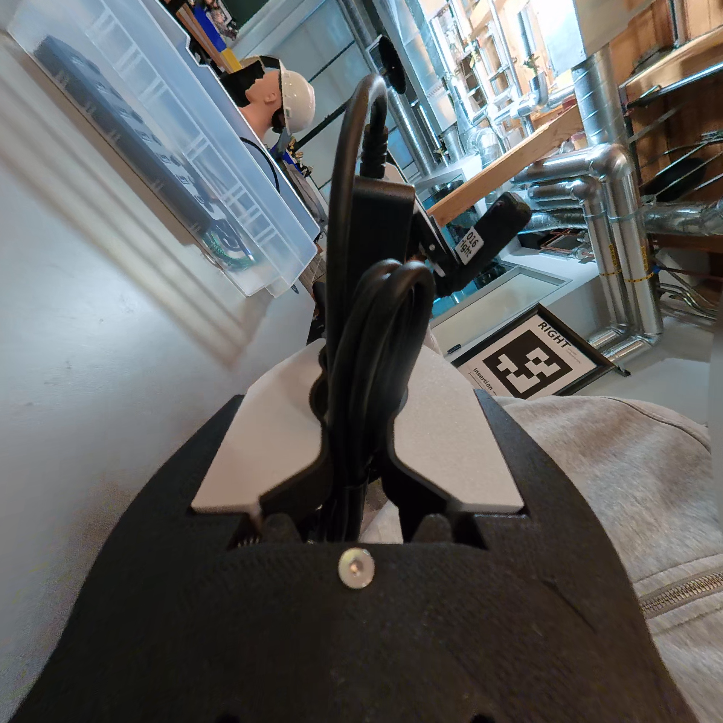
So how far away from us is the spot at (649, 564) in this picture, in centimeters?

Roughly 20 cm.

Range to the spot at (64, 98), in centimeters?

That's 26 cm.

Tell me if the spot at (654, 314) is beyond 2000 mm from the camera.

yes

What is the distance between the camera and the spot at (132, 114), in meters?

I'd estimate 0.27 m.

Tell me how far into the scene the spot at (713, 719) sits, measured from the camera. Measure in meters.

Depth: 0.15 m.

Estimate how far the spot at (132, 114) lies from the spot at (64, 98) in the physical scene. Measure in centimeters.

Estimated: 5 cm.

